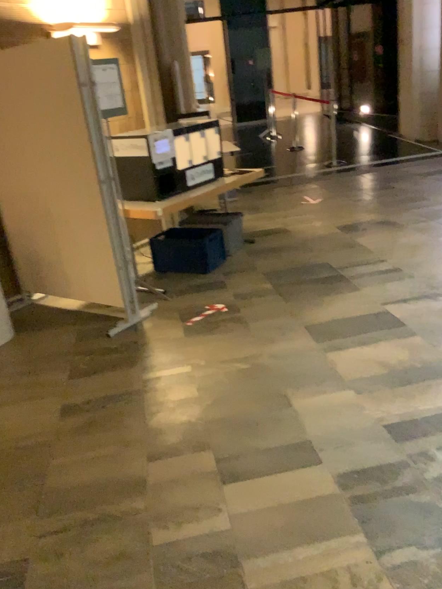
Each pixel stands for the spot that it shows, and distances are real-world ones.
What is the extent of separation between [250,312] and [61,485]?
1.96m

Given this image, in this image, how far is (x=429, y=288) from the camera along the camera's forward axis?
406 cm

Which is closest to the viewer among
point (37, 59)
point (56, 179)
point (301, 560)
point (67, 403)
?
point (301, 560)

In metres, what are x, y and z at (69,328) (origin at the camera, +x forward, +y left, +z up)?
(4.20, 1.12, -0.25)

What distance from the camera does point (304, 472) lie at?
237cm

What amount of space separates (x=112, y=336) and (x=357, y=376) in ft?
5.75

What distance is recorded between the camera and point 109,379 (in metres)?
3.38

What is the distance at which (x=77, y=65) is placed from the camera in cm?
358

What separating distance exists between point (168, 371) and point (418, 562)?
186cm

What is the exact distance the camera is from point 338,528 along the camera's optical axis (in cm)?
205

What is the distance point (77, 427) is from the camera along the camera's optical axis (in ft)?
9.59

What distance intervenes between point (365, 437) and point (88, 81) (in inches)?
109

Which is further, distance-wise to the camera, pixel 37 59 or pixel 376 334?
pixel 37 59

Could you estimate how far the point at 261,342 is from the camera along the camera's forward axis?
142 inches

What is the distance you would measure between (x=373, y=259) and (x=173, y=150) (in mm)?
1925

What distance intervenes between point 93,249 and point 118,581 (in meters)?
2.59

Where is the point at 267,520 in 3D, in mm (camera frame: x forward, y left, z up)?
(2139, -175, -860)

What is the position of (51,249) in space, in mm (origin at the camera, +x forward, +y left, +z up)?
(4409, 1313, 352)

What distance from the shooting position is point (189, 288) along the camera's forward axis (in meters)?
4.70

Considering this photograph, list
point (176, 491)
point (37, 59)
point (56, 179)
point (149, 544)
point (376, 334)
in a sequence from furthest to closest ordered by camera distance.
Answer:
point (56, 179)
point (37, 59)
point (376, 334)
point (176, 491)
point (149, 544)

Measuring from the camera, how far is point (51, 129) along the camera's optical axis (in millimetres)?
3905

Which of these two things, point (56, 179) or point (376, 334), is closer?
point (376, 334)
